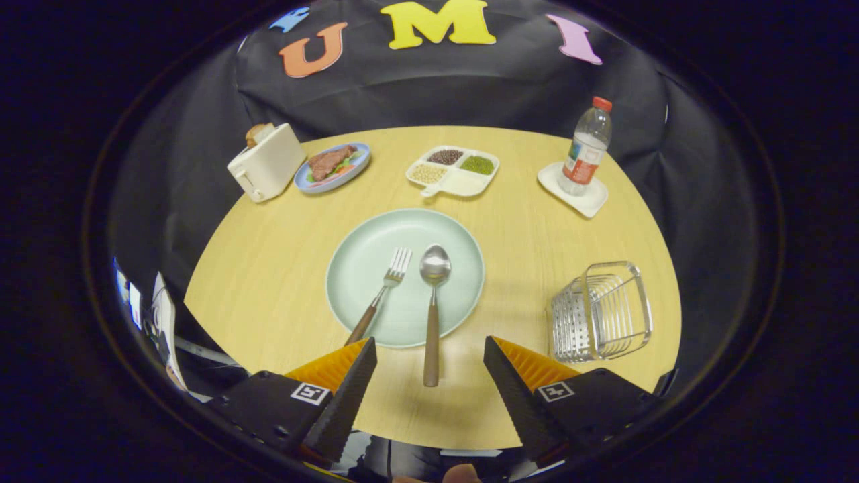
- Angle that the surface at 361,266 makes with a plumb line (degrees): 87 deg
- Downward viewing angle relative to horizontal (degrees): 55 deg
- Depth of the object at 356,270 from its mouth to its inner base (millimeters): 19 mm
